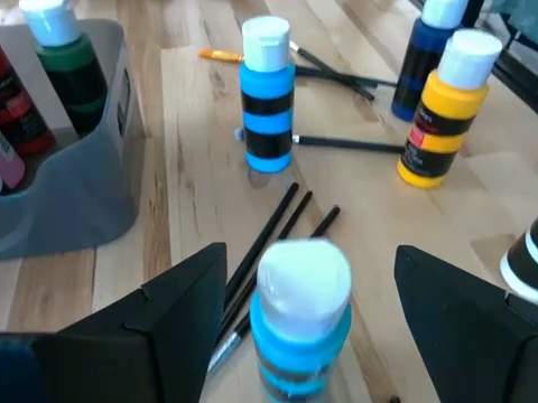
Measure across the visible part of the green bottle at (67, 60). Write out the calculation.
Real span ≈ 3.2 cm
Opposite edges: (46, 71), (92, 48)
Apparent span = √((92 - 46)² + (71 - 48)²) = 51 px
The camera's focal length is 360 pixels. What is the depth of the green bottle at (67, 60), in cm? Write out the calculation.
Distance = focal length × real span / apparent span = 360 × 3.2 / 51 = 22.6 cm
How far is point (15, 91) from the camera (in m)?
0.24
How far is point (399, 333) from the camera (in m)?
0.19
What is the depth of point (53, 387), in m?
0.04
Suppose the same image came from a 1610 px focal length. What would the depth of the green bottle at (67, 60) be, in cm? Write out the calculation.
Distance = focal length × real span / apparent span = 1610 × 3.2 / 51 = 101.0 cm
